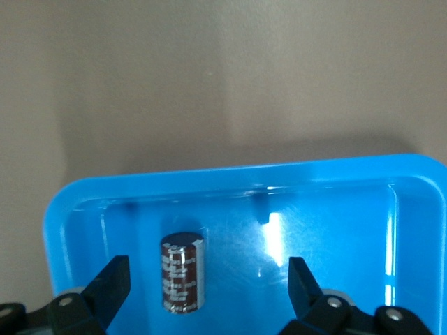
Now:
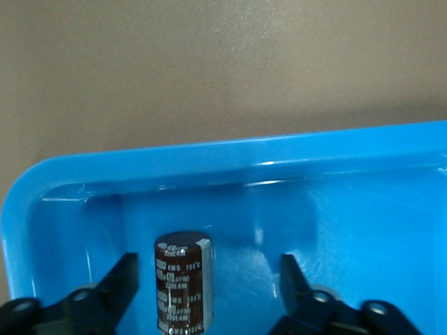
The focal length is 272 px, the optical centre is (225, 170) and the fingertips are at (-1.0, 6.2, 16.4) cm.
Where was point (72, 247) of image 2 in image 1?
[95, 243]
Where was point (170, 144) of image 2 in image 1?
[172, 170]
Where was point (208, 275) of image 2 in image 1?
[201, 267]
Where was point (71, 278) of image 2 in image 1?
[94, 266]
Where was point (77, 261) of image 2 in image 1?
[100, 253]
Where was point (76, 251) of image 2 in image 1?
[100, 246]
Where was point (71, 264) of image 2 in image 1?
[95, 255]
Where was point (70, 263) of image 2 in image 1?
[94, 255]
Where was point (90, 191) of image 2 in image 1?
[109, 201]
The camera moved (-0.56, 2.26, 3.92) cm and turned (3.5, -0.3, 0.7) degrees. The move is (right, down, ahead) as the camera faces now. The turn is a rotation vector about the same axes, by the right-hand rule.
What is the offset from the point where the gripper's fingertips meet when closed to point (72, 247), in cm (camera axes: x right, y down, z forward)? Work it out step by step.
In image 1: (95, 243)
Lens distortion: small
Without the rotation = (95, 243) rotated by (-3.5, 0.3, -0.7) degrees = (95, 263)
Shift in x = 95 − 72 = 23 px
Pixels from centre = 95 − 225 = -130 px
Depth = (focal length × move right − pixels from centre × move ahead) ÷ shift = (272 × (-0.56) − (-130) × 3.92) ÷ 23 = (-152.32 − (-509.6)) ÷ 23 = 357.28 ÷ 23 = 15.5 cm
Right of the camera = (x − centre x) × depth ÷ focal length = (72 − 225) × 15.5 ÷ 272 = -8.7 cm
Down from the camera = (y − centre y) × depth ÷ focal length = (247 − 170) × 15.5 ÷ 272 = 4.4 cm
From the fingertips = (right, down, depth) − fingertips = (-8.7, 4.4, 15.5) − (-1.0, 6.2, 16.4) = (-7.7, -1.8, -0.9) cm
Between the fingers? no
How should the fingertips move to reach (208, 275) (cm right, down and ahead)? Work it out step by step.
In image 1: (201, 267)
Lens distortion: small
Without the rotation = (201, 267) rotated by (-3.5, 0.3, -0.7) degrees = (203, 286)
Shift in y = 286 − 275 = 11 px
Pixels from centre = 286 − 170 = 116 px
Depth = (focal length × move down − pixels from centre × move ahead) ÷ shift = (272 × 2.26 − 116 × 3.92) ÷ 11 = (614.72 − 454.72) ÷ 11 = 160 ÷ 11 = 14.5 cm
Right of the camera = (x − centre x) × depth ÷ focal length = (208 − 225) × 14.5 ÷ 272 = -0.9 cm
Down from the camera = (y − centre y) × depth ÷ focal length = (275 − 170) × 14.5 ÷ 272 = 5.6 cm
From the fingertips = (right, down, depth) − fingertips = (-0.9, 5.6, 14.5) − (-1.0, 6.2, 16.4) = (0.1, -0.6, -1.9) cm
Between the fingers? yes
